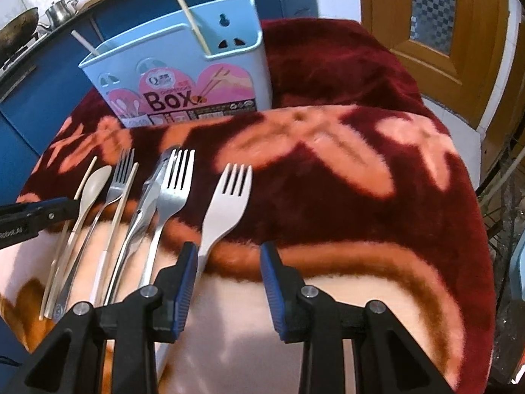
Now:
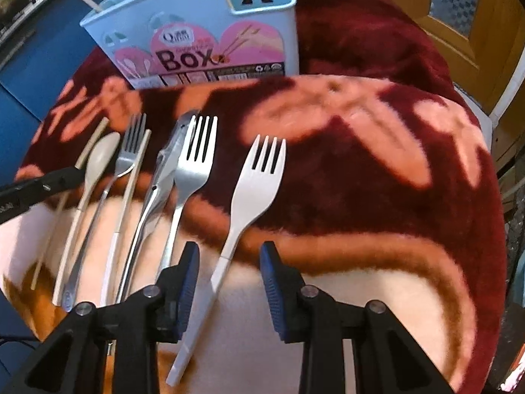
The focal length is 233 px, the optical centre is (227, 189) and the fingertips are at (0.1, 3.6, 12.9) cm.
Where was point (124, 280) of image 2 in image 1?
[109, 293]
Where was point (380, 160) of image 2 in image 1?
[341, 177]
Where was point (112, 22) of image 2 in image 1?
[106, 66]
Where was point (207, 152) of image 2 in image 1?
[185, 181]
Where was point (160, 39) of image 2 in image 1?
[146, 82]
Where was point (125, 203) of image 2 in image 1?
[114, 226]
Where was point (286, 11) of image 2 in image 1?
[253, 53]
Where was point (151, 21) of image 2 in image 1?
[139, 66]
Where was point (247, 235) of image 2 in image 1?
[217, 249]
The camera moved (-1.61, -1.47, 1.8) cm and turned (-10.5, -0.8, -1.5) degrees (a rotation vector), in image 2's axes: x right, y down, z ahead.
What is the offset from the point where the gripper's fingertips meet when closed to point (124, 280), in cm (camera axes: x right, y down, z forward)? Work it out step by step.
Match in image 1: (109, 293)
Lens distortion: too large to triangulate
Depth ≈ 13.2 cm
Right of the camera ≈ -6.7 cm
Down from the camera ≈ 5.9 cm
Offset = (right, down, depth) - fingertips = (-6.7, 5.9, 13.2) - (0.1, 3.6, 12.9) = (-6.8, 2.3, 0.3) cm
Between the fingers? no
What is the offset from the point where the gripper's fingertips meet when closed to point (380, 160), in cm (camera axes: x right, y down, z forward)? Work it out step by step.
Match in image 1: (341, 177)
Lens distortion: too large to triangulate
Depth ≈ 12.5 cm
Right of the camera ≈ 9.8 cm
Down from the camera ≈ -1.8 cm
Offset = (right, down, depth) - fingertips = (9.8, -1.8, 12.5) - (0.1, 3.6, 12.9) = (9.7, -5.4, -0.4) cm
Between the fingers? no
